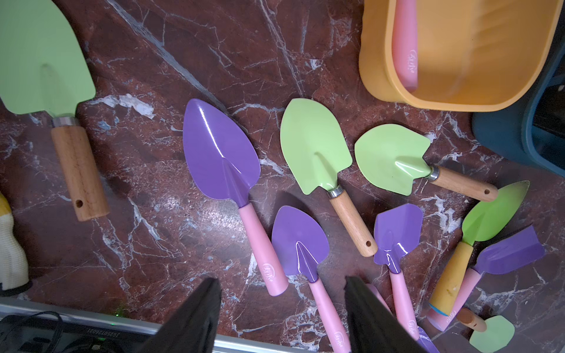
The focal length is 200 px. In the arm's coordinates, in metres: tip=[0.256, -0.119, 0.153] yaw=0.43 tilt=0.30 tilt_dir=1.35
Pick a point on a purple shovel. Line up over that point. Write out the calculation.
Purple shovel: at (222, 161)
Where the gripper would land: (258, 191)
Offset right in the picture ≈ -0.038 m
Offset up in the picture ≈ 0.037 m
Picture right, in the arm's axes = (cos(yaw), sin(yaw)) = (cos(0.43), sin(0.43)) = (0.909, 0.417)
Picture up, in the arm's axes = (-sin(yaw), cos(yaw)) = (-0.417, 0.909)
Move = offset right * picture right + offset up * picture up = -0.038 * (0.909, 0.417) + 0.037 * (-0.417, 0.909) = (-0.050, 0.018) m
Goal = tip + move = (0.256, -0.119) + (-0.050, 0.018) = (0.206, -0.101) m
Distance to move = sqrt((-0.050)^2 + 0.018^2) = 0.053 m
Lined up before moving (within 0.02 m)? 0.053 >= 0.02, so no
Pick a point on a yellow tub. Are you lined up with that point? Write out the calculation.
Yellow tub: at (483, 41)
Where the gripper would land: (258, 191)
Offset right in the picture ≈ 0.251 m
Offset up in the picture ≈ 0.156 m
Picture right, in the arm's axes = (cos(yaw), sin(yaw)) = (cos(0.43), sin(0.43)) = (0.909, 0.417)
Picture up, in the arm's axes = (-sin(yaw), cos(yaw)) = (-0.417, 0.909)
Move = offset right * picture right + offset up * picture up = 0.251 * (0.909, 0.417) + 0.156 * (-0.417, 0.909) = (0.163, 0.246) m
Goal = tip + move = (0.256, -0.119) + (0.163, 0.246) = (0.419, 0.127) m
Distance to move = sqrt(0.163^2 + 0.246^2) = 0.295 m
Lined up (within 0.02 m)? 0.295 >= 0.02, so no
